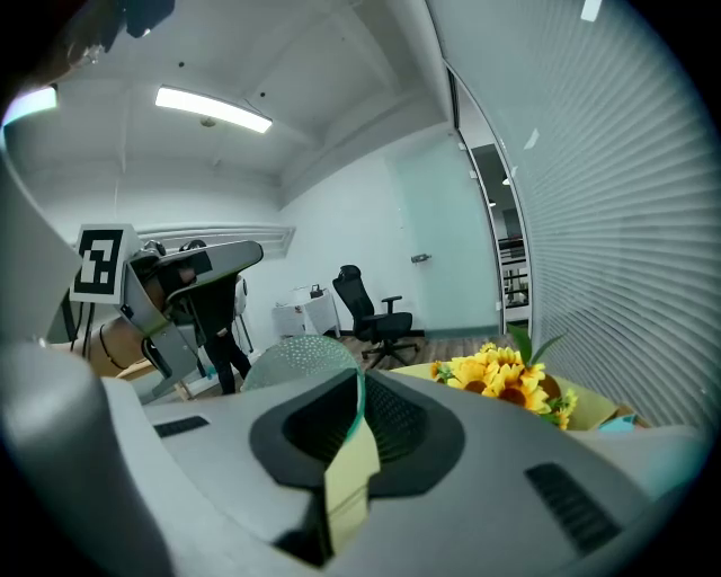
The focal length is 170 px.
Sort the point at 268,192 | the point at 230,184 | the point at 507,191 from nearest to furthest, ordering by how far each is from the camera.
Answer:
1. the point at 507,191
2. the point at 230,184
3. the point at 268,192

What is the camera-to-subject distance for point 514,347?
117.9cm

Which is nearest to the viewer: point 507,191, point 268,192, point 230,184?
point 507,191

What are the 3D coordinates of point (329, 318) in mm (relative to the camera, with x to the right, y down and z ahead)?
(-474, 437, 2314)

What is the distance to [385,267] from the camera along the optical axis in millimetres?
1943

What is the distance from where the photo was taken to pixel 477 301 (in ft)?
5.02

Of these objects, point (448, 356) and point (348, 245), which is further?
point (348, 245)

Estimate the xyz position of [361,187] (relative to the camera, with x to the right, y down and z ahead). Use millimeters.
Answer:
(-30, -1195, 1866)

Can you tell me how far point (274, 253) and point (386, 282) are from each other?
6.349 feet

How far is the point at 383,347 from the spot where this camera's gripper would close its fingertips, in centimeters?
173.2

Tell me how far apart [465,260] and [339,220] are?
1567 mm

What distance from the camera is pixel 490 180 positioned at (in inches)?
54.77

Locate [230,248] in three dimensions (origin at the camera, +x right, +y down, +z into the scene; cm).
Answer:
(-11.6, -3.4, 12.4)

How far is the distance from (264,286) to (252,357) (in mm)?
1099

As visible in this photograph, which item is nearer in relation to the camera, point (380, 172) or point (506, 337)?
point (506, 337)

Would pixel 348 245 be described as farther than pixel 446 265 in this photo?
Yes

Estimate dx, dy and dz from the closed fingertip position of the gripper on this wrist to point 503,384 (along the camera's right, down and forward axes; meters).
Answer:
(0.185, 0.072, 0.056)

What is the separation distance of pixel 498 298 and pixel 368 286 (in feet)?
4.74

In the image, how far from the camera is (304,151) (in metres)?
2.15

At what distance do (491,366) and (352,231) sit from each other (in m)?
2.05

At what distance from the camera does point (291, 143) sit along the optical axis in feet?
6.43

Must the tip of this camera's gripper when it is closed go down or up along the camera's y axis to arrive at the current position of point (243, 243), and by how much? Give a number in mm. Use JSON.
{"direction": "up", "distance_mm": 93}

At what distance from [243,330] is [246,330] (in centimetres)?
4.2

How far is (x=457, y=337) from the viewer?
1688mm

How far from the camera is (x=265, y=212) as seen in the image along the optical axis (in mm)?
2401

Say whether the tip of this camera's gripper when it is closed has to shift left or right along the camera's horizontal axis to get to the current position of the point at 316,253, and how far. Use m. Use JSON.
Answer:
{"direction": "left", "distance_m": 0.693}

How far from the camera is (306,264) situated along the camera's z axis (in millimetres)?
2554
